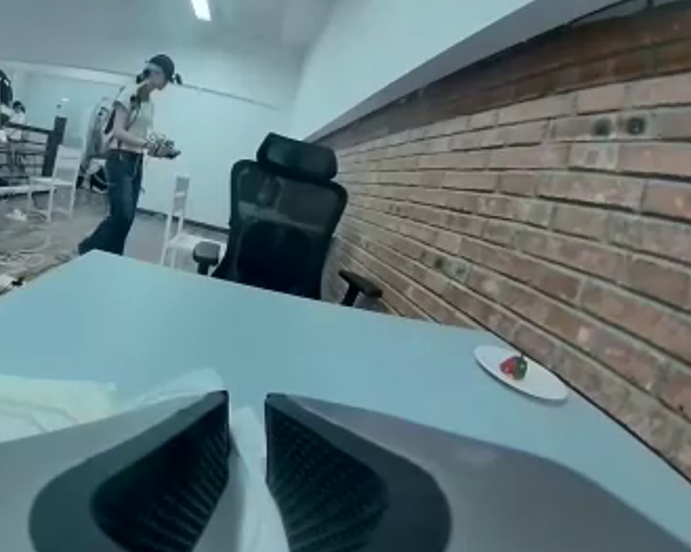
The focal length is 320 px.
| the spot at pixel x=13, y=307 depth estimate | 7.9 inches |
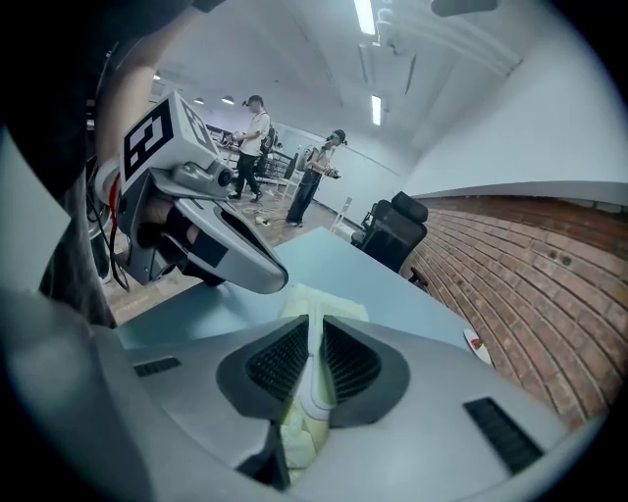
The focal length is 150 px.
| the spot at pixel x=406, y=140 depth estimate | 132.0 inches |
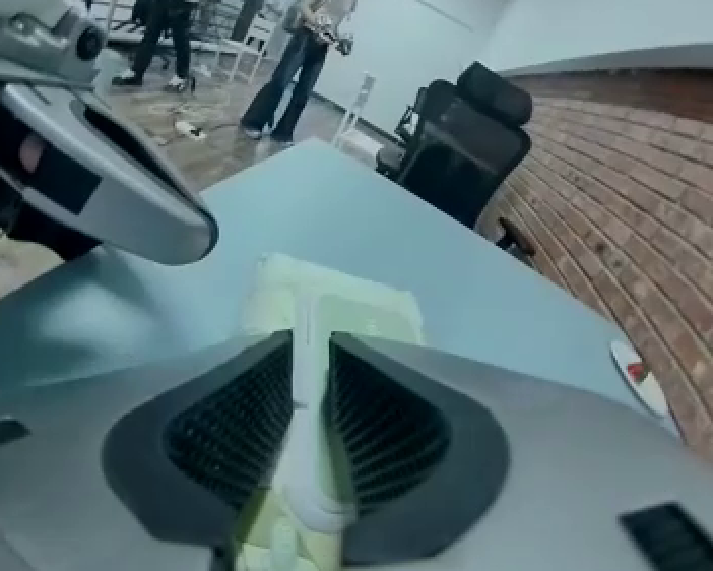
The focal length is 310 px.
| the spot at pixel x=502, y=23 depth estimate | 101.1 inches |
